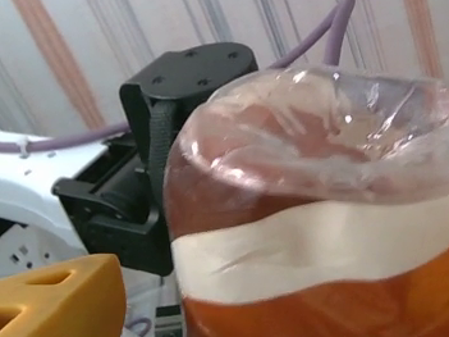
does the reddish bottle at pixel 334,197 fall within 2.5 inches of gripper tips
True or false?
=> True
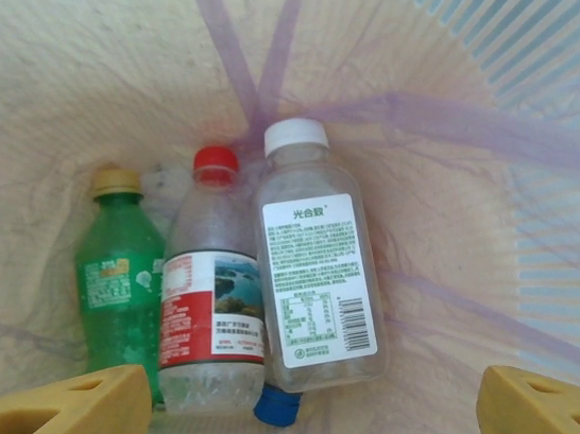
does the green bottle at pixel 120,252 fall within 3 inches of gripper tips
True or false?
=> False
